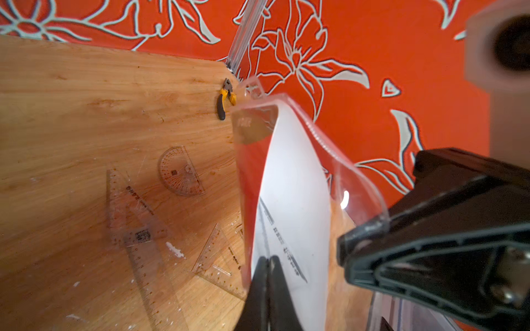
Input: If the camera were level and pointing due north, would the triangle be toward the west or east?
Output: West
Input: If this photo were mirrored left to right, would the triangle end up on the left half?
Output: No
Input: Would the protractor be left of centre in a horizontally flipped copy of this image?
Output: No
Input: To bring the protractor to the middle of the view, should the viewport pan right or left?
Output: Left
